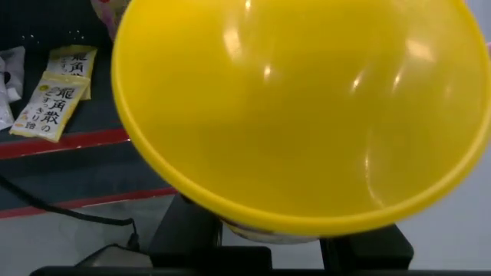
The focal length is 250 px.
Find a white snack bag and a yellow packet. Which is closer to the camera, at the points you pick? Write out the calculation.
White snack bag: at (12, 56), depth ≈ 69.3 cm
Yellow packet: at (47, 113), depth ≈ 62.2 cm
Comparison: 62.2 < 69.3
Closer: yellow packet
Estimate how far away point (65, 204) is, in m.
0.964
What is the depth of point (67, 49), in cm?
72.2
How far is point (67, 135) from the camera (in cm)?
62.5
